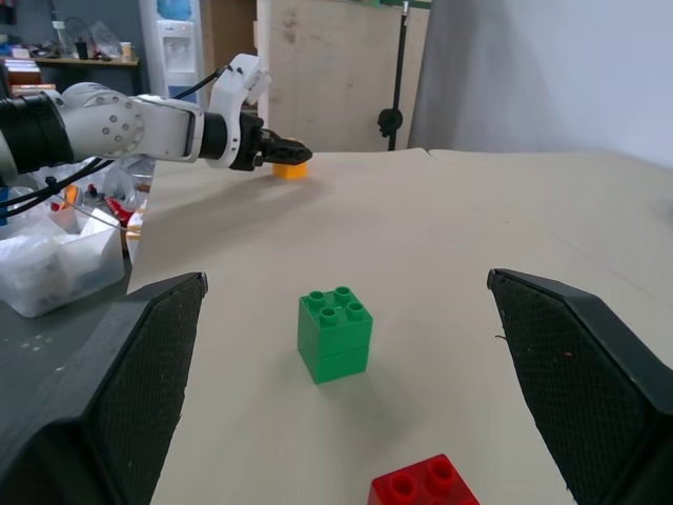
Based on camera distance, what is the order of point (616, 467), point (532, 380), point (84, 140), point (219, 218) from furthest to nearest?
point (219, 218)
point (84, 140)
point (532, 380)
point (616, 467)

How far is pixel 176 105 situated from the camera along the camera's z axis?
1.312ft

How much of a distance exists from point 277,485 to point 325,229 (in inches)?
10.53

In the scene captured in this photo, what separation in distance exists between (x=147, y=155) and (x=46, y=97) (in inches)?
3.59

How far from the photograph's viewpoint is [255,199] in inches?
18.81

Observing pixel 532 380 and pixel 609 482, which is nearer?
pixel 609 482

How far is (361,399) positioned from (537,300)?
16.8cm

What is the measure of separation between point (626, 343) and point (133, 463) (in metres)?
0.080

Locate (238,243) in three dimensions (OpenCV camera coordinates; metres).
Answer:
(-0.085, -0.008, 0.383)

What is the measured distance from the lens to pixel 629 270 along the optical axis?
390mm

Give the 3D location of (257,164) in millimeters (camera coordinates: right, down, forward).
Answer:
(-86, -102, 487)

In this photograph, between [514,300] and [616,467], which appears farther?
[514,300]

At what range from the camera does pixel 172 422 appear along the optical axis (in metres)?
0.080

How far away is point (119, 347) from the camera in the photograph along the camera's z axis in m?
0.064

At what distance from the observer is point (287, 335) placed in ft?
0.912

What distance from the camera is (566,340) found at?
73 mm

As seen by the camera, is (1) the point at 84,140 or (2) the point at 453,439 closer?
(2) the point at 453,439

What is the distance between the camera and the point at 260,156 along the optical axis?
0.482 metres

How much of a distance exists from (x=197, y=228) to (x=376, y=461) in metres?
0.283

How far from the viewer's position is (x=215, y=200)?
0.466m

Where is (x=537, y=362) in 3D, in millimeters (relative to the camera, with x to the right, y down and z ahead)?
(41, 22, 82)

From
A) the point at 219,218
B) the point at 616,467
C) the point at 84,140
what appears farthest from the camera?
the point at 219,218

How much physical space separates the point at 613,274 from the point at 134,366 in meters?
0.430
